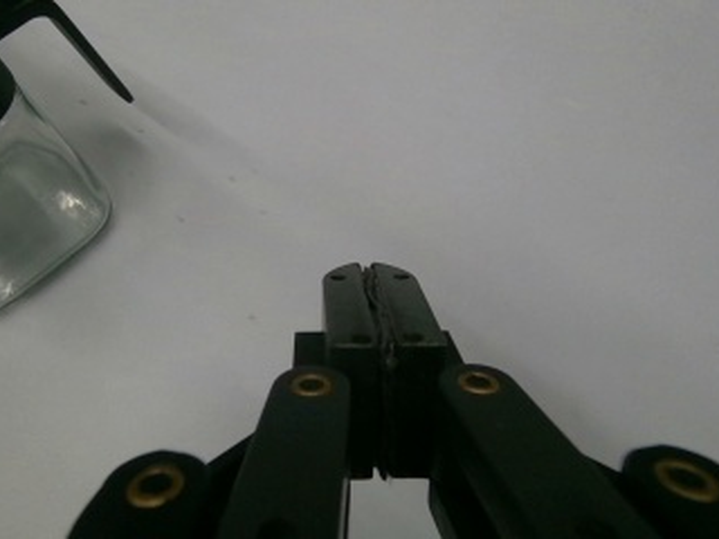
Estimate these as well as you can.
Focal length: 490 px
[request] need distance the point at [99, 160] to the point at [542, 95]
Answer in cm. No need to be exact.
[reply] Roughly 20cm
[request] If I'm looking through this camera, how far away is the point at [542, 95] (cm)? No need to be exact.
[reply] Roughly 22cm
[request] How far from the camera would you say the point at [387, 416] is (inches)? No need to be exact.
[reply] Roughly 3in
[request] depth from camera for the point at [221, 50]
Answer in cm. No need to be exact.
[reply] Roughly 23cm
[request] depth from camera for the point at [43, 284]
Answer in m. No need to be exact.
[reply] Roughly 0.18m
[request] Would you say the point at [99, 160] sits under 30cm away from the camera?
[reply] Yes
